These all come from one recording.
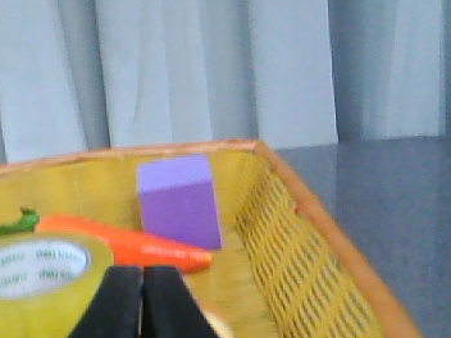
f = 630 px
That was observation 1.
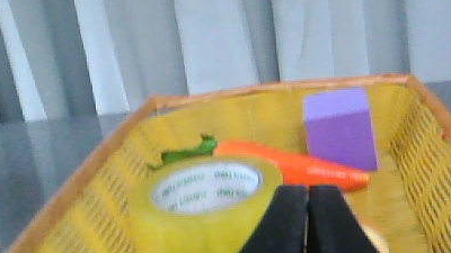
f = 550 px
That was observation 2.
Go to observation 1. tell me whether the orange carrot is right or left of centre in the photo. Left.
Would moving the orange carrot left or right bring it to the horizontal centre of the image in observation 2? Left.
